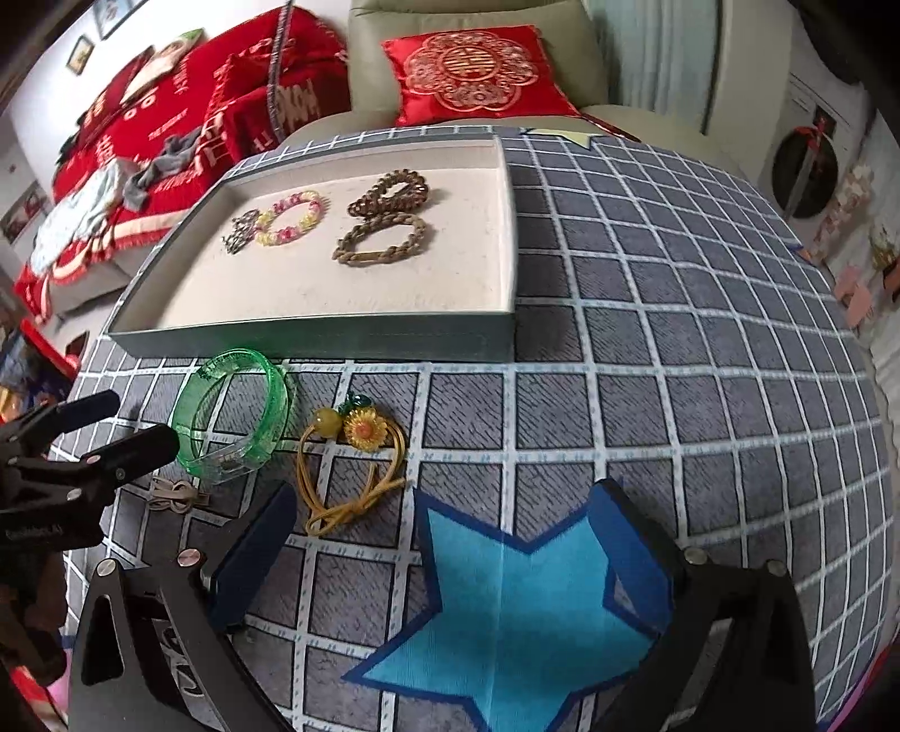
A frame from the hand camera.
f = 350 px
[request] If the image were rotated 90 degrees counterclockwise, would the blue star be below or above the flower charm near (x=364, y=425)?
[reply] above
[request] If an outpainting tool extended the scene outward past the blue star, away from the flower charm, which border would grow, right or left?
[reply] right
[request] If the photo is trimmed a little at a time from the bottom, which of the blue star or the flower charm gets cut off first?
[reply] the blue star
